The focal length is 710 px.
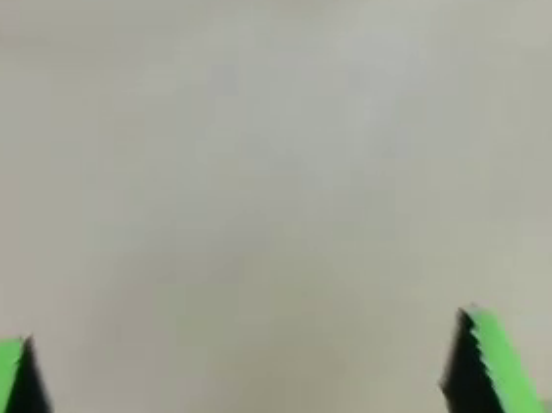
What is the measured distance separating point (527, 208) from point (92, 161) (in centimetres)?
26.2

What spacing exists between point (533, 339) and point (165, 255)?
23.4cm

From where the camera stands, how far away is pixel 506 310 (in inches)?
16.63

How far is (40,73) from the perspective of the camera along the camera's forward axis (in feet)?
1.30

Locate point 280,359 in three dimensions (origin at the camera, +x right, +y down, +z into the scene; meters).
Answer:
(0.004, 0.091, 0.419)

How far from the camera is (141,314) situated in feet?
1.36

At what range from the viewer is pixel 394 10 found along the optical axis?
403 mm

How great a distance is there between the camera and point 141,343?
41.6cm

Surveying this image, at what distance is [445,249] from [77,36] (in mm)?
252

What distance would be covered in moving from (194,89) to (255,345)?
15.5cm

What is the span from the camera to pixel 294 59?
0.40 meters

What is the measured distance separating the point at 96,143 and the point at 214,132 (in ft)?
0.23

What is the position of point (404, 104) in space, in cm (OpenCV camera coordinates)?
(7.5, -5.9, 40.8)

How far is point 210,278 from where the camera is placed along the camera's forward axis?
41.3cm

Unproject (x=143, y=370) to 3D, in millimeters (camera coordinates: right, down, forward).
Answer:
(-79, 100, 417)

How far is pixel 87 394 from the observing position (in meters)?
0.42

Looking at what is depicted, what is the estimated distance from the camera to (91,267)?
1.346ft

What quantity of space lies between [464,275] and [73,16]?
280 mm
